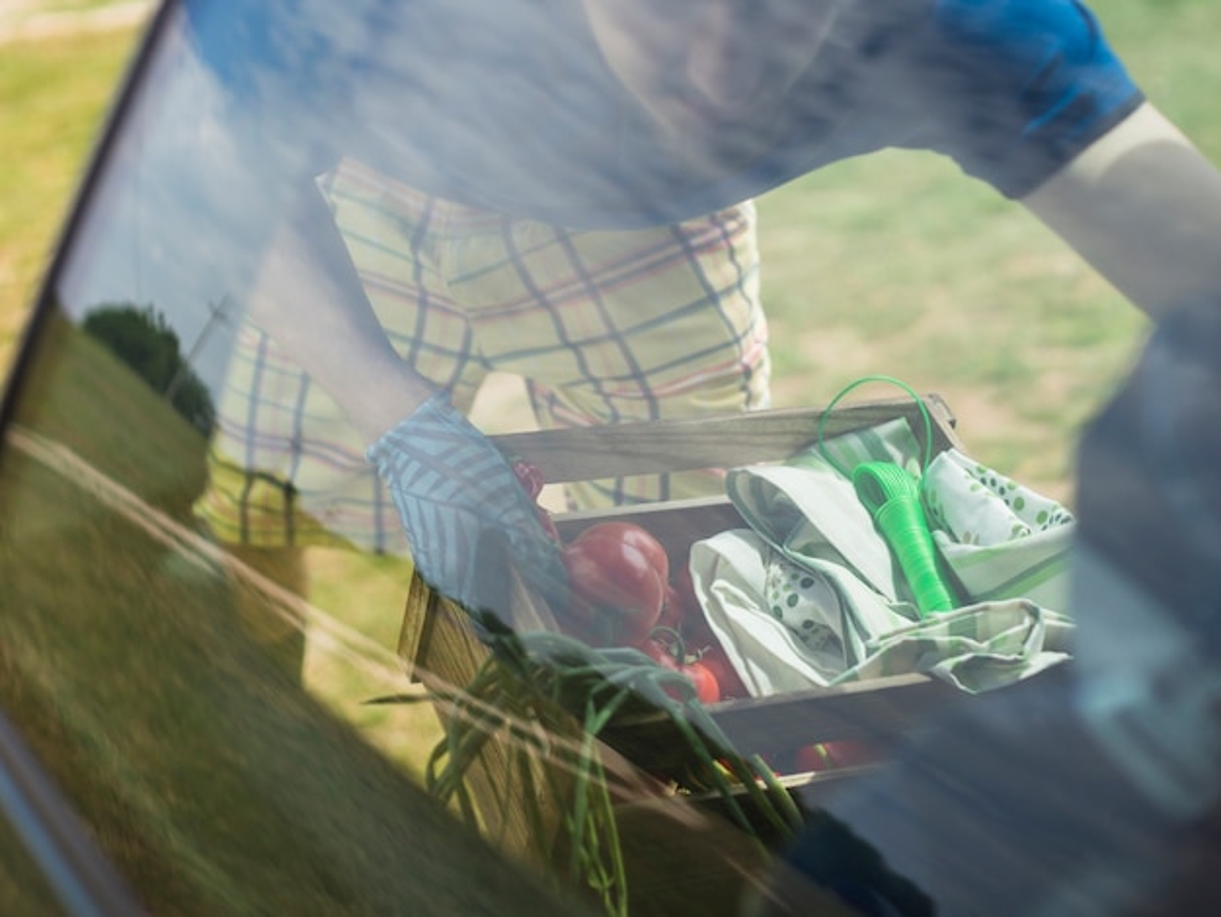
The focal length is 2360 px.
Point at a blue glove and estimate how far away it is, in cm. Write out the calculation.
Position in the image: (463, 506)
Endpoints: (400, 422), (549, 599)
Apparent span = sqrt((549 - 400)^2 + (599 - 422)^2) = 231 px
Actual span ≈ 18.4 cm
Depth = focal length * actual span / apparent span = 2360 * 18.4 / 231 = 188.0 cm
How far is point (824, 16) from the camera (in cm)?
170.7
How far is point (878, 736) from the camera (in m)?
1.64
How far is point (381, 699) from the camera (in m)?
1.93
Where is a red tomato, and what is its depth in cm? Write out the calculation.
Position in the image: (617, 582)
Endpoints: (611, 523), (623, 644)
Apparent span = sqrt((623 - 611)^2 + (644 - 523)^2) = 122 px
Actual span ≈ 9.2 cm
Depth = focal length * actual span / apparent span = 2360 * 9.2 / 122 = 178.0 cm
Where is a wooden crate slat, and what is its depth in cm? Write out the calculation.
Position in the image: (708, 441)
Endpoints: (510, 453), (950, 414)
Apparent span = sqrt((950 - 510)^2 + (453 - 414)^2) = 442 px
Actual span ≈ 34.1 cm
Depth = focal length * actual span / apparent span = 2360 * 34.1 / 442 = 182.1 cm
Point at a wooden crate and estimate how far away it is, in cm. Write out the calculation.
Position in the image: (677, 531)
Endpoints: (416, 586), (958, 695)
Apparent span = sqrt((958 - 416)^2 + (695 - 586)^2) = 553 px
Actual span ≈ 42.3 cm
Depth = focal length * actual span / apparent span = 2360 * 42.3 / 553 = 180.5 cm
